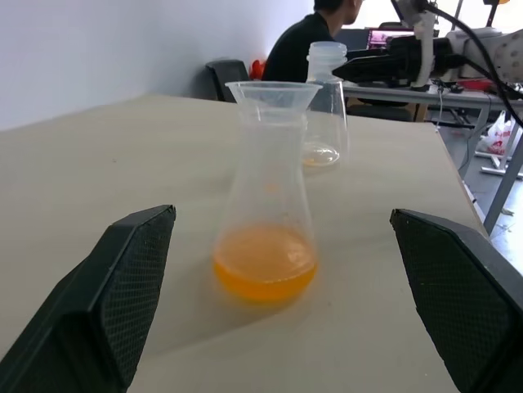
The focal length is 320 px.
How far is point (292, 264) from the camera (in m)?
0.245
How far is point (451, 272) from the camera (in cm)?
7.1
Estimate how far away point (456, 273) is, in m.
0.070
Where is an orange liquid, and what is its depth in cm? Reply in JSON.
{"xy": [267, 274], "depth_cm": 23.8}
